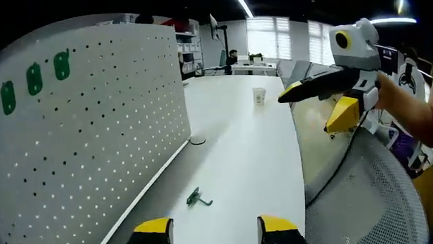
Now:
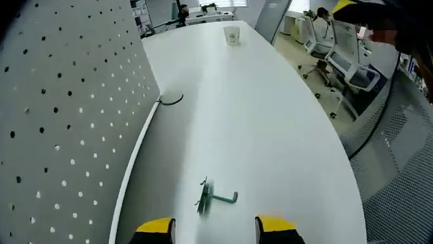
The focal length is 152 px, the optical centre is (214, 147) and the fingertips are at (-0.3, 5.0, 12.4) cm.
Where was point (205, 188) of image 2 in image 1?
[195, 192]
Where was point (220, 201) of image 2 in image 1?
[201, 203]
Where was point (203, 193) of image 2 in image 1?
[193, 194]
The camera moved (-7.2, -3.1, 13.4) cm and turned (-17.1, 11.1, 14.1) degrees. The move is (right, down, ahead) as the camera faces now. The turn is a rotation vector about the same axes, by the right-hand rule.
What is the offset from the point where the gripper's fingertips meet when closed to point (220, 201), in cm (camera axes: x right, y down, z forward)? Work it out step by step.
Same point in image 1: (201, 203)
Lens distortion: small
Without the rotation = (201, 203) rotated by (17.1, -11.1, -14.1) degrees = (181, 161)
Disparity in y = 161 − 201 = -40 px
Pixels from centre = 161 − 147 = 14 px
Depth = (focal length × move down − pixels from centre × move ahead) ÷ disparity = (152 × (-3.1) − 14 × 13.4) ÷ (-40) = (-471.2 − 187.6) ÷ (-40) = -658.8 ÷ (-40) = 16.5 cm
Right of the camera ≈ 0.7 cm
Down from the camera ≈ 6.2 cm
From the fingertips = (right, down, depth) − fingertips = (0.7, 6.2, 16.5) − (-0.3, 5.0, 12.4) = (1.0, 1.2, 4.1) cm
If I closed now, would that point be between the fingertips? no
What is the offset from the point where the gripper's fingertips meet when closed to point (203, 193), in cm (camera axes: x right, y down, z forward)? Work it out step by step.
Same point in image 1: (193, 194)
Lens distortion: small
Without the rotation = (193, 194) rotated by (17.1, -11.1, -14.1) degrees = (170, 156)
Disparity in y = 156 − 193 = -37 px
Pixels from centre = 156 − 147 = 9 px
Depth = (focal length × move down − pixels from centre × move ahead) ÷ disparity = (152 × (-3.1) − 9 × 13.4) ÷ (-37) = (-471.2 − 120.6) ÷ (-37) = -591.8 ÷ (-37) = 16.0 cm
Right of the camera ≈ -1.1 cm
Down from the camera ≈ 5.1 cm
From the fingertips = (right, down, depth) − fingertips = (-1.1, 5.1, 16.0) − (-0.3, 5.0, 12.4) = (-0.8, 0.1, 3.6) cm
If I closed now, would that point be between the fingertips? no
